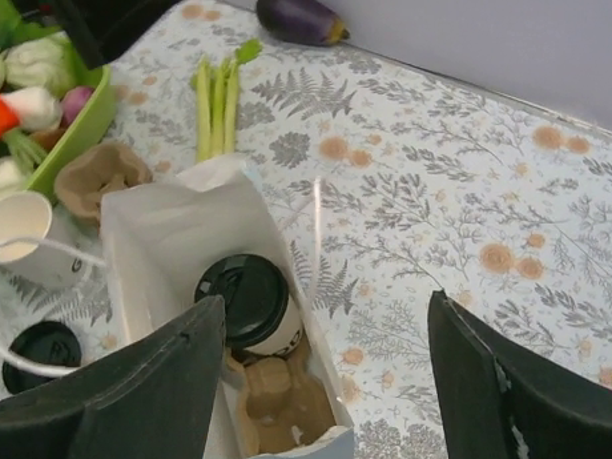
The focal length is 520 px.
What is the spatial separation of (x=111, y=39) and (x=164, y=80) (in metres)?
0.578

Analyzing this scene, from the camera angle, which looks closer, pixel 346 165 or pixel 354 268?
pixel 354 268

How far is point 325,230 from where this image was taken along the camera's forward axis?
2.171 feet

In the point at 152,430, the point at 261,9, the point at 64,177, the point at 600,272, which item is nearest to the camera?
the point at 152,430

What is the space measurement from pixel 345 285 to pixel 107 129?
429 millimetres

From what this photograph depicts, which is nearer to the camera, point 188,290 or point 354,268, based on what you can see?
point 188,290

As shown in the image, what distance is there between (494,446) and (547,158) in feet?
2.185

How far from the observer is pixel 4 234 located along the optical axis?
1.953 ft

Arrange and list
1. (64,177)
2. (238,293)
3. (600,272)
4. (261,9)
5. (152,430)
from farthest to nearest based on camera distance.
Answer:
(261,9) → (64,177) → (600,272) → (238,293) → (152,430)

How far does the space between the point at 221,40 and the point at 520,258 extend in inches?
22.52

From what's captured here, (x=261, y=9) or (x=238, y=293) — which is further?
(x=261, y=9)

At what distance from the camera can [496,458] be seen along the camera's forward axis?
3.47 inches

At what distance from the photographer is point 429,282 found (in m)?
0.612

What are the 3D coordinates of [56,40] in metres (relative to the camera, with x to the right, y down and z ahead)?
(-0.342, -0.260, 0.736)

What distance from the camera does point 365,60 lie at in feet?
2.618

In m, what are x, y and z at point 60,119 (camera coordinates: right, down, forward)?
(-0.322, -0.145, 0.703)

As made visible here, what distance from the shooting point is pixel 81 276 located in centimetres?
66.8

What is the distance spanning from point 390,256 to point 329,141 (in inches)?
7.65

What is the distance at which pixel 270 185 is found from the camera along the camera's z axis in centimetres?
70.5

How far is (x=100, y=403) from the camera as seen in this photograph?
0.245 ft

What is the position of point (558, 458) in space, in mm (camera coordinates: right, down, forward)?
(32, 29, 64)

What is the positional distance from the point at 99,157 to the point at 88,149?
0.022 metres

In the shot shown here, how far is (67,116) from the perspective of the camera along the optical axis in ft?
2.342
